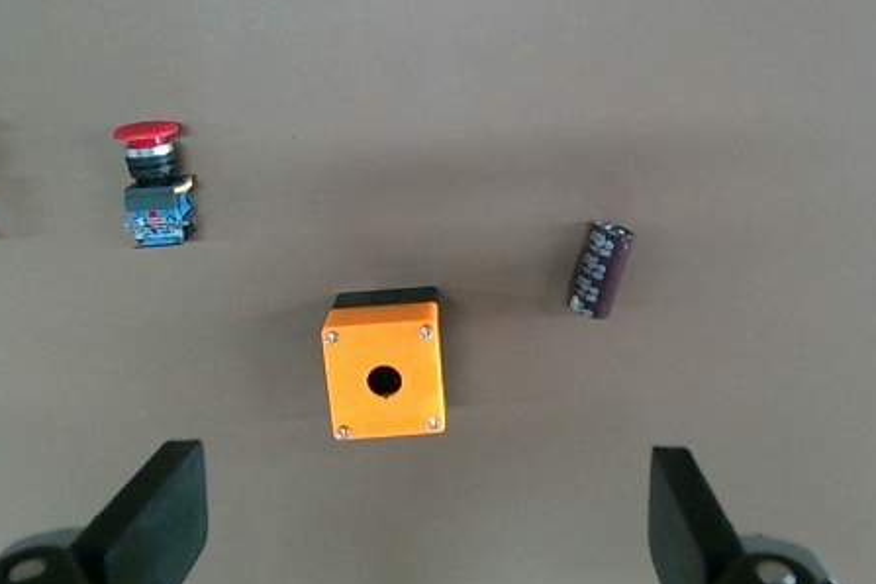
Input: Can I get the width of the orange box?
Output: roughly 7.1 centimeters
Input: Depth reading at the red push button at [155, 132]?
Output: 47.5 centimeters, roughly.
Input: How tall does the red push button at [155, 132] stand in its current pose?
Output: I'd say 3.0 centimeters.
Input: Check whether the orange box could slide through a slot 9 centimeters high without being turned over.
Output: yes
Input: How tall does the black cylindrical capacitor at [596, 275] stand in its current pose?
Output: Its top is 2.9 centimeters up.
